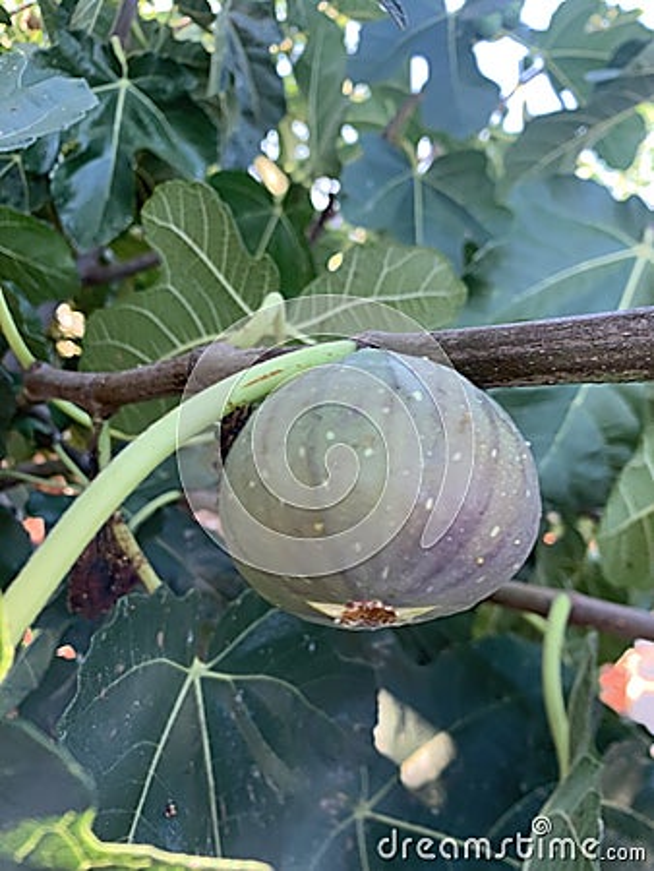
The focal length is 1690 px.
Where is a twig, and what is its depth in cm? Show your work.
Location: (115, 270)
Edge pixels: (80, 273), (159, 262)
Span in the image = √((159 - 80)² + (273 - 262)²) = 80 px
Real span ≈ 2.1 cm
Depth = focal length · real span / span in the image = 1690 · 2.1 / 80 = 44.4 cm
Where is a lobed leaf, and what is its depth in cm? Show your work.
Location: (182, 287)
Edge pixels: (120, 420), (227, 210)
Span in the image = √((227 - 120)² + (420 - 210)²) = 236 px
Real span ≈ 5.3 cm
Depth = focal length · real span / span in the image = 1690 · 5.3 / 236 = 38.0 cm
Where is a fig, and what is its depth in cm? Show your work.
Location: (378, 494)
Edge pixels: (219, 502), (536, 486)
Span in the image = √((536 - 219)² + (502 - 486)²) = 317 px
Real span ≈ 5.0 cm
Depth = focal length · real span / span in the image = 1690 · 5.0 / 317 = 26.7 cm
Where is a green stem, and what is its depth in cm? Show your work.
Location: (556, 680)
Edge pixels: (556, 599), (562, 779)
Span in the image = √((562 - 556)² + (779 - 599)²) = 180 px
Real span ≈ 3.9 cm
Depth = focal length · real span / span in the image = 1690 · 3.9 / 180 = 36.6 cm
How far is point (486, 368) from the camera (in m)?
0.271
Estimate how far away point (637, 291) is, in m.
0.428
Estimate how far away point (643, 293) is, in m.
0.427
